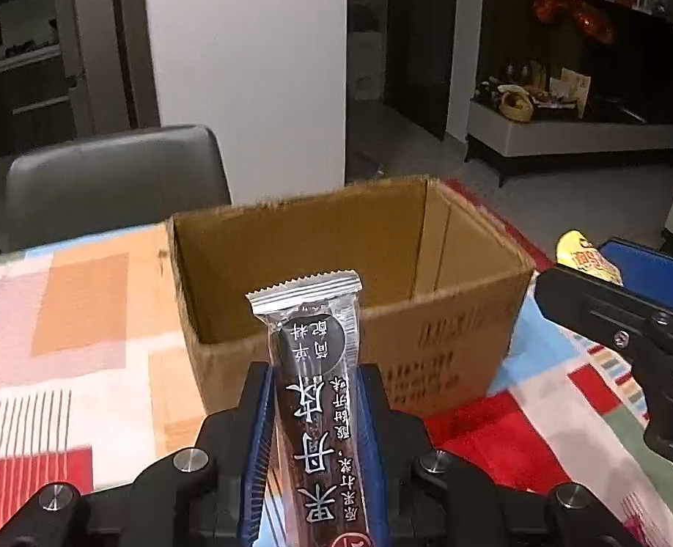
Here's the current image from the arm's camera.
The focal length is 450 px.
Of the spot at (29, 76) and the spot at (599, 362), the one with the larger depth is the spot at (29, 76).
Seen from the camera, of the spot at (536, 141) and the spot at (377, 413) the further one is the spot at (536, 141).
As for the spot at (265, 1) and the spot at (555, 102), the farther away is the spot at (555, 102).
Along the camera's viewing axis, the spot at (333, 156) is 1.5 m out.
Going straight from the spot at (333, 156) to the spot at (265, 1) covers 0.6 m.
